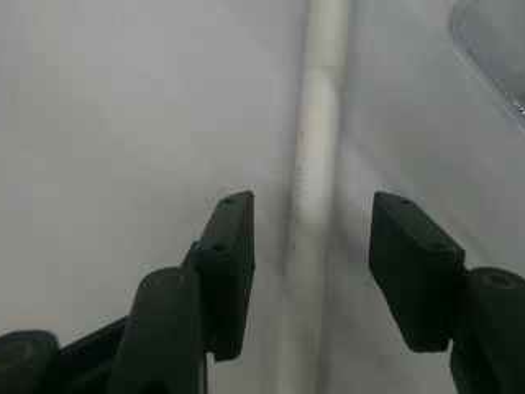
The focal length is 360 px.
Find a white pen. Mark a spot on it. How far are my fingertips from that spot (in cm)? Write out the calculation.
Where the fingertips would meet: pixel (303, 217), depth ≈ 11.2 cm
White pen: pixel (315, 140), depth ≈ 10.9 cm
Ahead = object depth − fingertip depth = 10.9 − 11.2 = -0.3 cm
Right of the fingertips ≈ 0.3 cm
Down from the fingertips ≈ -2.4 cm
Distance = √(ahead² + right² + down²) = √((-0.3)² + 0.3² + (-2.4)²) = 2.4 cm
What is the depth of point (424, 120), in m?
0.117
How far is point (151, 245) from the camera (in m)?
0.123
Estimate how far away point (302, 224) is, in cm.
11.1
